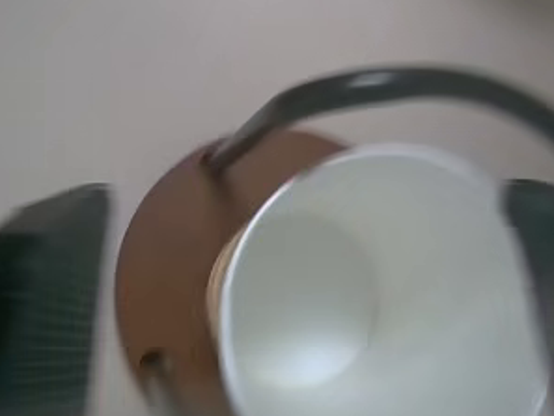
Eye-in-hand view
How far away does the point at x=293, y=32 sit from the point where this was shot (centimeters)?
Roughly 25.7 centimeters from the viewpoint.

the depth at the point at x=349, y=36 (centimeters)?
I'd say 26.1 centimeters.

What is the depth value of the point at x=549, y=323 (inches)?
Estimated at 3.6 inches.

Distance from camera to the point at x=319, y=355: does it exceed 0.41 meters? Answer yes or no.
No.

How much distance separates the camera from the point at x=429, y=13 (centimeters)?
Looks like 26.9 centimeters.

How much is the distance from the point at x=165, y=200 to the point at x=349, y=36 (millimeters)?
Estimated: 88 millimeters.

